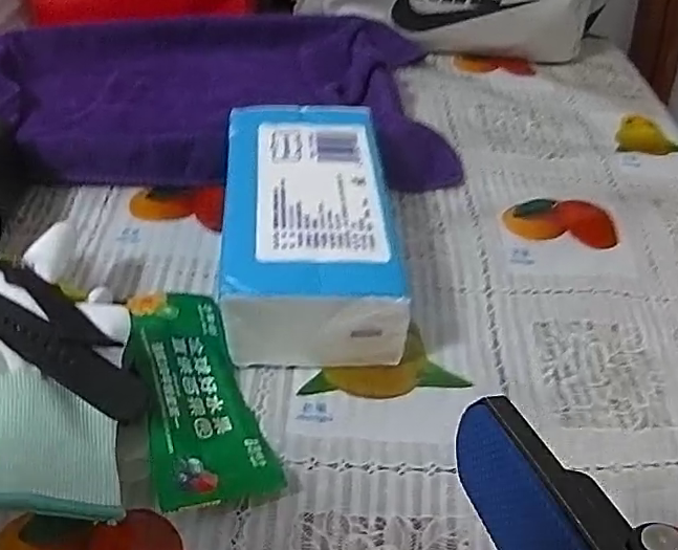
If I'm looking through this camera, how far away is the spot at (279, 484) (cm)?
Around 27.1 cm.
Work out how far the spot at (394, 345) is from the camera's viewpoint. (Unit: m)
Around 0.322 m.
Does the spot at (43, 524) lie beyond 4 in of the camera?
yes
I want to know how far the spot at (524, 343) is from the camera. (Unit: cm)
35.0 cm, roughly.
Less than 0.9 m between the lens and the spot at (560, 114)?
yes
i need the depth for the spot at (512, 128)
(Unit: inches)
20.1 in or so.
